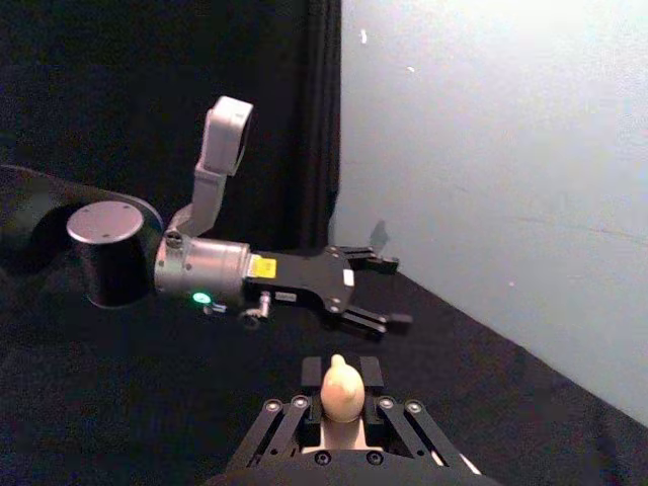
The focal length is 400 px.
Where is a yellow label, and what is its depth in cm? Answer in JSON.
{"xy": [263, 267], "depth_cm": 36.0}
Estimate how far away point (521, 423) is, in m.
0.387
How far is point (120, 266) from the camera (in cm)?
32.7
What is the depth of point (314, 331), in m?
0.535
